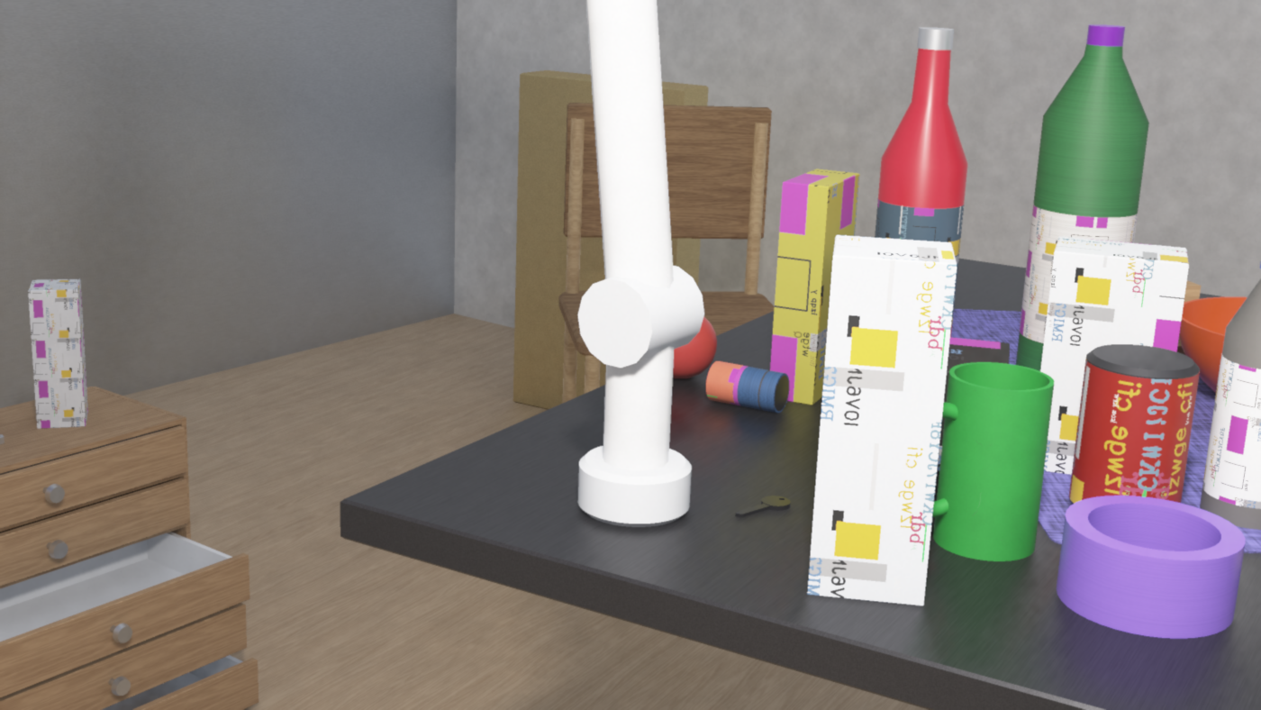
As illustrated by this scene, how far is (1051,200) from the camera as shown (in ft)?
4.38

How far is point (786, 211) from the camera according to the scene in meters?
1.27

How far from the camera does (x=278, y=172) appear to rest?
13.833 feet

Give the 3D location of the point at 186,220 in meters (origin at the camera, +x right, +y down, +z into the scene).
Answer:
(-1.139, -0.346, 4.004)

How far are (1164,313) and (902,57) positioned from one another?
280.2 centimetres

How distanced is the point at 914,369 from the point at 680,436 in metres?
0.35

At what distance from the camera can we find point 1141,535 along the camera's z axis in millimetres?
968

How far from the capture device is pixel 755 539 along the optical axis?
100.9cm

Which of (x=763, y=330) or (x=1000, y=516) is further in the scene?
(x=763, y=330)

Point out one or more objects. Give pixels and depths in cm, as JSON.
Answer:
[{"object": "box", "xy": [808, 274], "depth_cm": 127.1}]

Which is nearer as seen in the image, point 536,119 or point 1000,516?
point 1000,516

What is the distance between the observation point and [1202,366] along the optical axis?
1317mm

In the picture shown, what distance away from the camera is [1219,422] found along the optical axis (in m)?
1.06

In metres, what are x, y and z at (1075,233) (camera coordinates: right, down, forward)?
(0.379, -0.103, 1.325)

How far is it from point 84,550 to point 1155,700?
1.85 m

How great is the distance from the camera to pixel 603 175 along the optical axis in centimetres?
98.8

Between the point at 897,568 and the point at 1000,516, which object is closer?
the point at 897,568

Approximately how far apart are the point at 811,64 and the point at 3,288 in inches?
79.96
